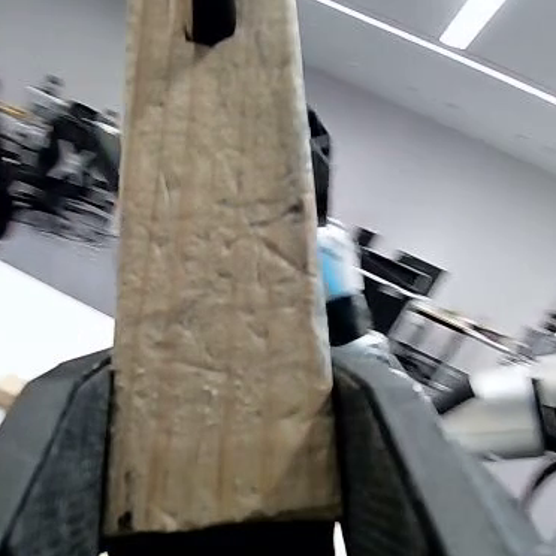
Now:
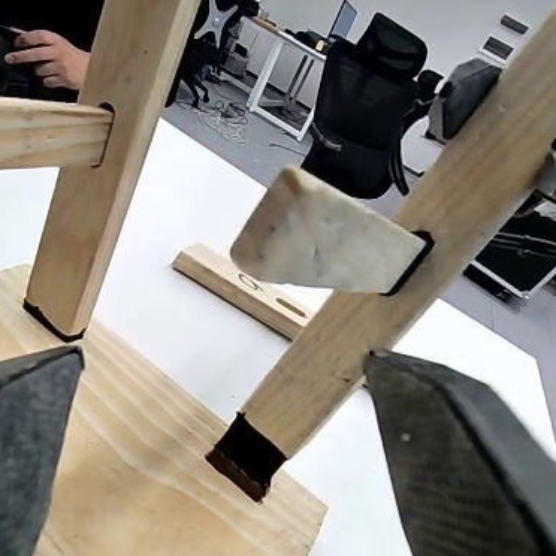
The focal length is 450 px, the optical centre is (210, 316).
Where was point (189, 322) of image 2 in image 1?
out of view
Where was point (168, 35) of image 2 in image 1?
out of view
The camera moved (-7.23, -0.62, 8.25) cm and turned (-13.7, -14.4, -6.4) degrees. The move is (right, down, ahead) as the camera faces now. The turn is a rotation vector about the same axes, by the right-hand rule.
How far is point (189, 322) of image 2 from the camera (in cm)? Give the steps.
Same point in image 1: out of view, so can't triangulate
Estimated depth: about 37.0 cm
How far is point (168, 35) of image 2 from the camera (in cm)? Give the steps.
Same point in image 1: out of view, so can't triangulate
Estimated depth: about 18.8 cm
